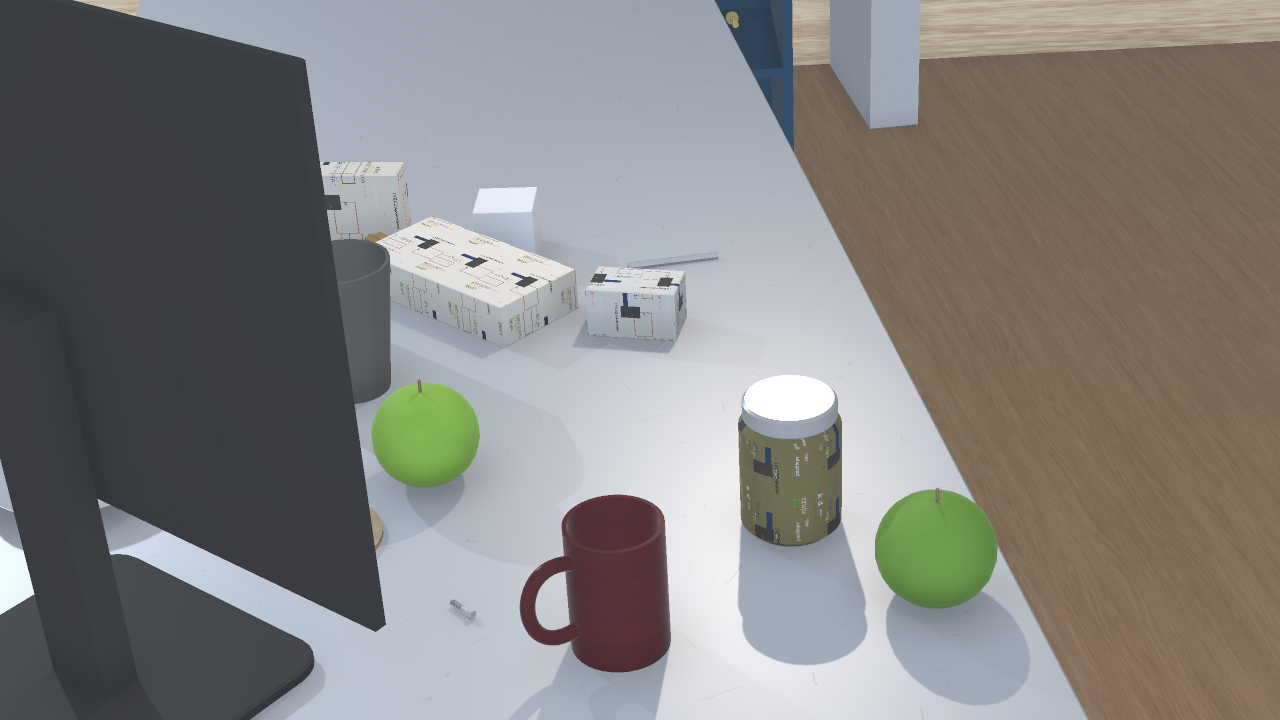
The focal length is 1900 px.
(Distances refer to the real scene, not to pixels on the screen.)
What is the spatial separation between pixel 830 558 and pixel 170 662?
1.474 ft

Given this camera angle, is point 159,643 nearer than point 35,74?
No

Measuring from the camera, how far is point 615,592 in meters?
1.188

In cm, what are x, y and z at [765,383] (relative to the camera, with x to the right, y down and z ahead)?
(8.8, 1.6, 132.5)

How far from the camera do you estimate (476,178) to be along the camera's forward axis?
192.3 cm

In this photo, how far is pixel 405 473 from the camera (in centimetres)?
139.1

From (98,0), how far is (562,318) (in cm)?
268.6

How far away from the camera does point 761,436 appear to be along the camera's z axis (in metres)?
1.294

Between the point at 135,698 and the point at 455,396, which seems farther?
the point at 455,396

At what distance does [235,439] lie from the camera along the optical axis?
103.2cm

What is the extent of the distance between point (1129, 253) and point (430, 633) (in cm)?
221.8

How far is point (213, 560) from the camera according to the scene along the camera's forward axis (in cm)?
135.2

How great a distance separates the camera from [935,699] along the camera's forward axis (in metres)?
1.180

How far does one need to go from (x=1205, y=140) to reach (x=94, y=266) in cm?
295.0

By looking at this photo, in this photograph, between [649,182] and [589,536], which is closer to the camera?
[589,536]

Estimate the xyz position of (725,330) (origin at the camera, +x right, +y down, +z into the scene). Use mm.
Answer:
(73, -25, 1614)

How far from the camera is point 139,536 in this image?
1.384 meters
